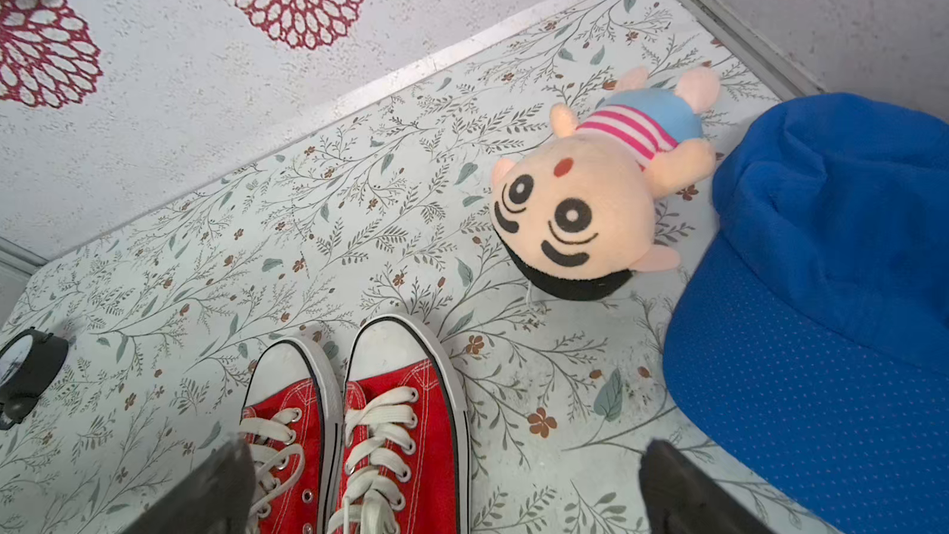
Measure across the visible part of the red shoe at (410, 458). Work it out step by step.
Real span ≈ 8.0 cm
Endpoints: (344, 458), (467, 458)
Apparent span = 467 − 344 = 123 px
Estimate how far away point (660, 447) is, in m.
0.09
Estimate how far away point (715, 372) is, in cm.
24.5
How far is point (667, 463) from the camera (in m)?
0.09
